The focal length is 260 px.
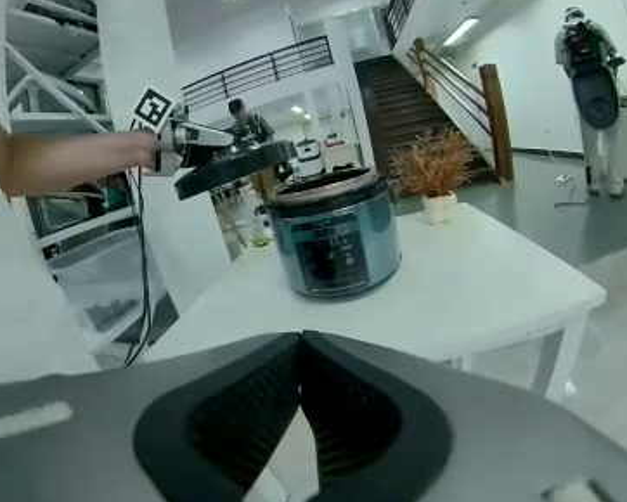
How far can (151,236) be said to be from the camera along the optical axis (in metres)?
0.983

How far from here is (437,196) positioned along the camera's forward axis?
69.4 centimetres

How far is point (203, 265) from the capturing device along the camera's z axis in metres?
1.107

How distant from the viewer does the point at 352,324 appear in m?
0.438

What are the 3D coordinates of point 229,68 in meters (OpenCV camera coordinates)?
(-2.133, -4.539, 5.406)

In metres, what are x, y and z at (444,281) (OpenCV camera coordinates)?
(0.244, 0.062, 0.470)

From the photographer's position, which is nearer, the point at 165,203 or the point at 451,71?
the point at 165,203

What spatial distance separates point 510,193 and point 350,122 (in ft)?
6.143

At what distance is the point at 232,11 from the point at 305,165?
4.418m

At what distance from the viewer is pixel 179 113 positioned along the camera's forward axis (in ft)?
1.282

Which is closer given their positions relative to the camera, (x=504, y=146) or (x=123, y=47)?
(x=123, y=47)

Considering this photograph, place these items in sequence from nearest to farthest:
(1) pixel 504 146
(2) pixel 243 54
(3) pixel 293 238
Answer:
(3) pixel 293 238 < (1) pixel 504 146 < (2) pixel 243 54

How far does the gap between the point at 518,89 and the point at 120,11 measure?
4864 mm

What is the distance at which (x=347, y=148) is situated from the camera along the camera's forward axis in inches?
108.85

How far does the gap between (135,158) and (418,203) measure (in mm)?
2613

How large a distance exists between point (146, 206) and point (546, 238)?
2155 millimetres

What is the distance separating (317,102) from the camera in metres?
5.884

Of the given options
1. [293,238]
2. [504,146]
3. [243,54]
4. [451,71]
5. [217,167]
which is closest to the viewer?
[217,167]

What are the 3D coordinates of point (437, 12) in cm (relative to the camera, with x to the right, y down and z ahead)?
(203.5, -368.0, 289.5)

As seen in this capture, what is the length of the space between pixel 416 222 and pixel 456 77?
11.127 ft

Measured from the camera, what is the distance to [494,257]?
48.3 cm

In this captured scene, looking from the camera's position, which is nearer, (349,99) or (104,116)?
(104,116)

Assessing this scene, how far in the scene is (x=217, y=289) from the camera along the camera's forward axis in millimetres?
680
